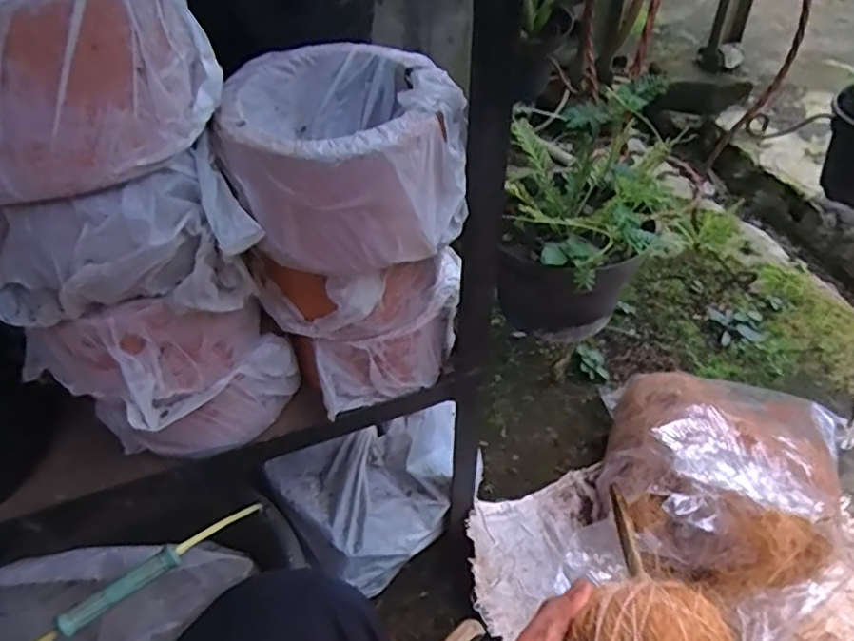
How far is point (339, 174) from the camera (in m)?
0.36
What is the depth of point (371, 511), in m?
0.66
